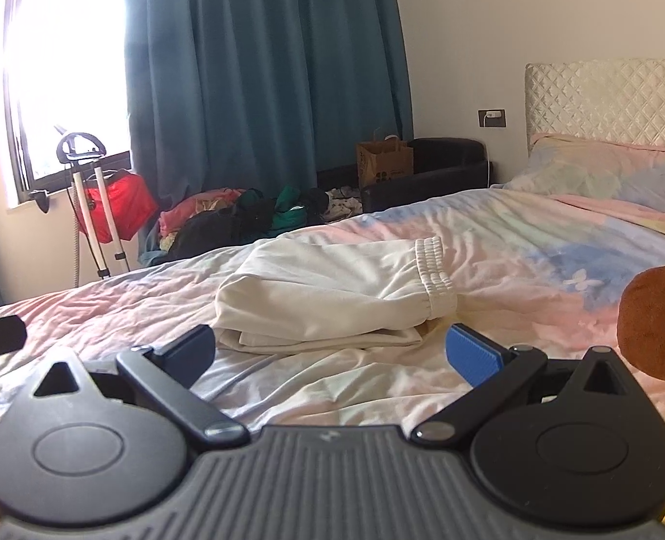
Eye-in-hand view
Prompt: Distance of the pillow at pixel (617, 173) relative to the spot at (227, 240)?
A. 1.319 meters B. 0.717 meters
Response: A

Prompt: Estimate, in the real 3D scene, the distance from the spot at (35, 327) to the spot at (434, 394).
A. 0.345 meters B. 0.513 meters C. 1.135 meters D. 0.763 meters
Response: D

Prompt: Looking at this photo, what's the depth of the pillow at pixel (617, 173)?
A. 0.388 meters B. 0.775 meters
Response: B

Prompt: How far does the camera sit from the spot at (434, 394)?
A. 0.376 meters B. 0.551 meters
Response: A

Prompt: How far is the spot at (217, 56) located from the spot at (408, 46)?
A. 1.119 meters B. 4.236 meters C. 2.178 meters
Response: A

